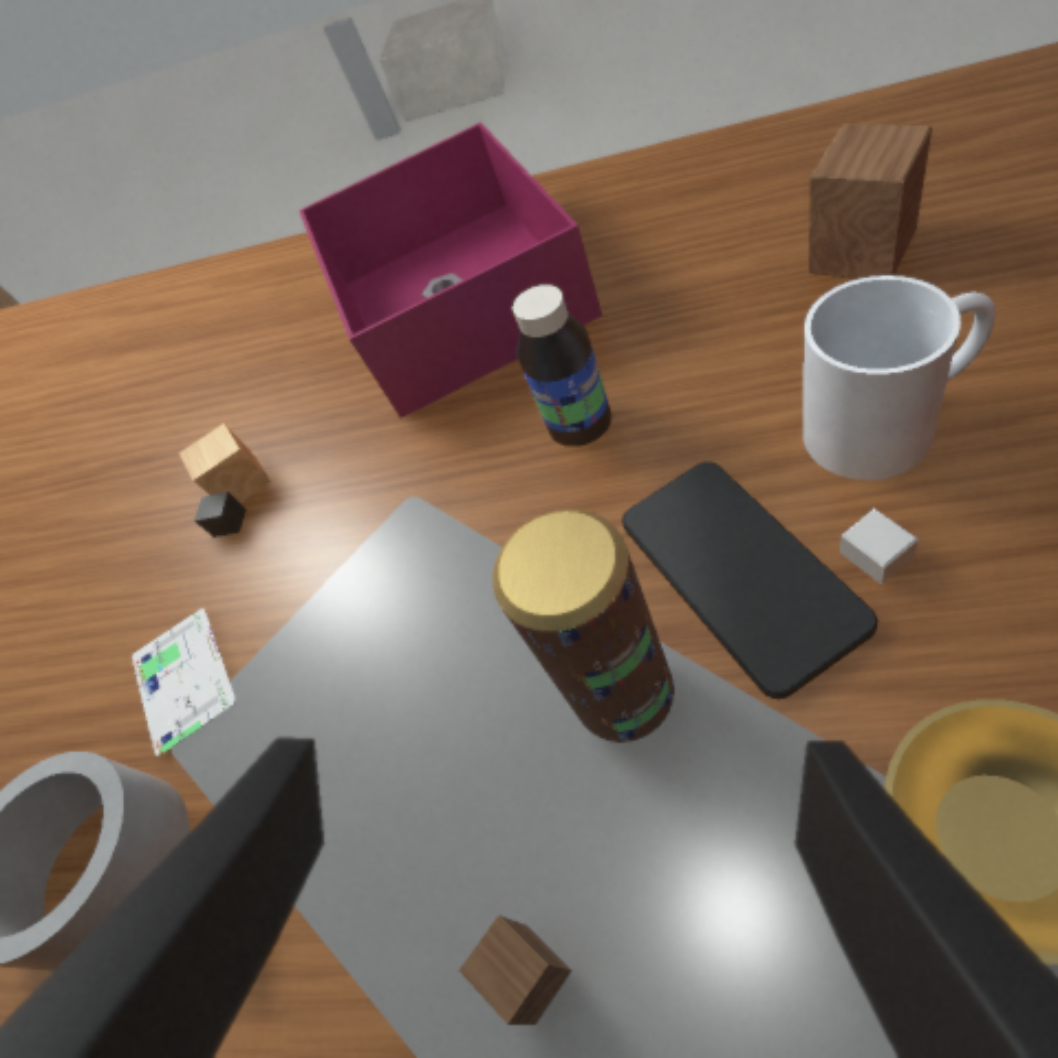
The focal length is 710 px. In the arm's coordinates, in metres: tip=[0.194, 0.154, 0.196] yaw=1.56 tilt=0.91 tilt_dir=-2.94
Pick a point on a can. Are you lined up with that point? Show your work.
Can: pixel (587, 622)
Going straight down, the gripper lands at: (710, 940)
Error right in the picture ≈ -0.021 m
Error up in the picture ≈ 0.089 m
Picture right, in the arm's axes = (cos(yaw), sin(yaw)) = (cos(1.56), sin(1.56)) = (0.011, 1.000)
Picture up, in the arm's axes = (-sin(yaw), cos(yaw)) = (-1.000, 0.011)
Move = error right × picture right + error up × picture up = -0.021 × (0.011, 1.000) + 0.089 × (-1.000, 0.011) = (-0.089, -0.020) m
Goal = tip + move = (0.194, 0.154) + (-0.089, -0.020) = (0.105, 0.134) m
Distance to move = √((-0.089)² + (-0.020)²) = 0.091 m
Lined up (within 0.02 m)? 0.091 ≥ 0.02, so no
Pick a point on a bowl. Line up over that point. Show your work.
Bowl: pixel (1039, 825)
Going straight down, the gripper lands at: (710, 940)
Error right in the picture ≈ 0.139 m
Error up in the picture ≈ 0.037 m
Picture right, in the arm's axes = (cos(yaw), sin(yaw)) = (cos(1.56), sin(1.56)) = (0.011, 1.000)
Picture up, in the arm's axes = (-sin(yaw), cos(yaw)) = (-1.000, 0.011)
Move = error right × picture right + error up × picture up = 0.139 × (0.011, 1.000) + 0.037 × (-1.000, 0.011) = (-0.035, 0.139) m
Goal = tip + move = (0.194, 0.154) + (-0.035, 0.139) = (0.159, 0.293) m
Distance to move = √((-0.035)² + 0.139²) = 0.143 m
Already lined up (within 0.02 m)? 0.143 ≥ 0.02, so no
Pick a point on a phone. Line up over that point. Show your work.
Phone: pixel (750, 580)
Going straight down, the gripper lands at: (710, 940)
Error right in the picture ≈ 0.041 m
Error up in the picture ≈ 0.167 m
Picture right, in the arm's axes = (cos(yaw), sin(yaw)) = (cos(1.56), sin(1.56)) = (0.011, 1.000)
Picture up, in the arm's axes = (-sin(yaw), cos(yaw)) = (-1.000, 0.011)
Move = error right × picture right + error up × picture up = 0.041 × (0.011, 1.000) + 0.167 × (-1.000, 0.011) = (-0.167, 0.043) m
Goal = tip + move = (0.194, 0.154) + (-0.167, 0.043) = (0.027, 0.197) m
Distance to move = √((-0.167)² + 0.043²) = 0.172 m
Already lined up (within 0.02 m)? 0.172 ≥ 0.02, so no
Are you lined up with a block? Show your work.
Block: pixel (514, 973)
Going straight down, the gripper lands at: (710, 940)
Error right in the picture ≈ -0.073 m
Error up in the picture ≈ -0.012 m
Picture right, in the arm's axes = (cos(yaw), sin(yaw)) = (cos(1.56), sin(1.56)) = (0.011, 1.000)
Picture up, in the arm's axes = (-sin(yaw), cos(yaw)) = (-1.000, 0.011)
Move = error right × picture right + error up × picture up = -0.073 × (0.011, 1.000) + (-0.012) × (-1.000, 0.011) = (0.011, -0.073) m
Goal = tip + move = (0.194, 0.154) + (0.011, -0.073) = (0.205, 0.081) m
Distance to move = √(0.011² + (-0.073)²) = 0.074 m
Lined up (within 0.02 m)? 0.074 ≥ 0.02, so no
